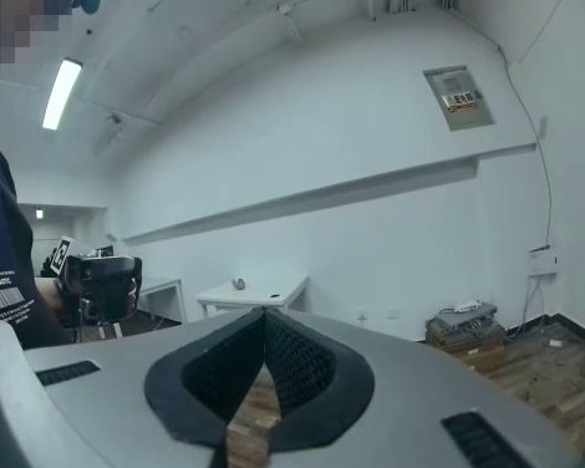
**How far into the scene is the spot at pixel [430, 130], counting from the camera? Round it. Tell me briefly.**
It's about 1.2 meters away.

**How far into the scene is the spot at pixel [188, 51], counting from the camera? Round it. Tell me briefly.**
It's about 1.3 meters away.

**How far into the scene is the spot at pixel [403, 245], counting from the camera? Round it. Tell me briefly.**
It's about 1.5 meters away.

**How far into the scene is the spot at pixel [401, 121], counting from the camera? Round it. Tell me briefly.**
It's about 1.3 meters away.

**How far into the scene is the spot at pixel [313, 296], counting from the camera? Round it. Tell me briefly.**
It's about 1.8 meters away.

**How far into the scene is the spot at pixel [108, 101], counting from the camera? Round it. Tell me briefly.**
It's about 1.4 meters away.

